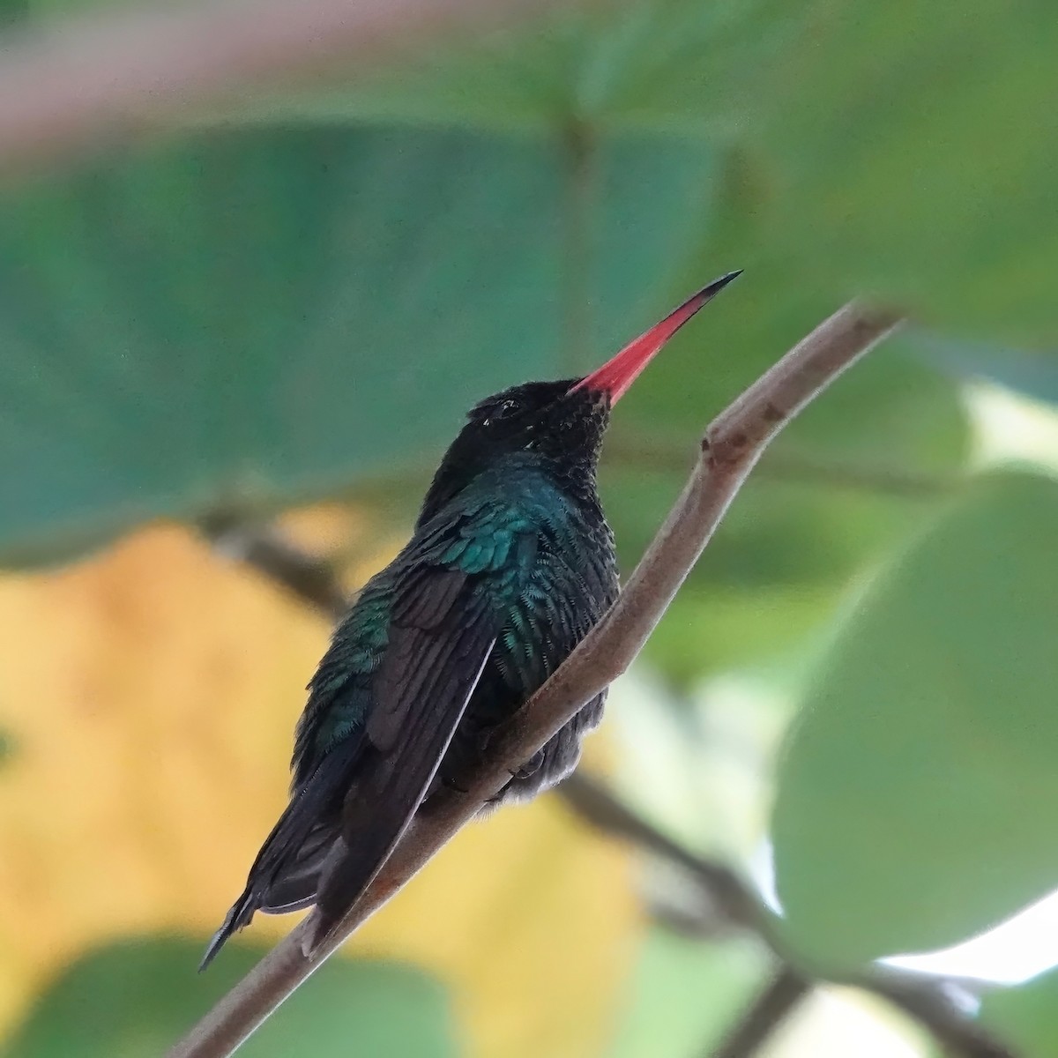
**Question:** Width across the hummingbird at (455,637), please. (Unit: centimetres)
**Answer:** Maybe 2.9 cm.

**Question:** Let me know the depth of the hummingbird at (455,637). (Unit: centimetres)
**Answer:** I'd say 19.2 cm.

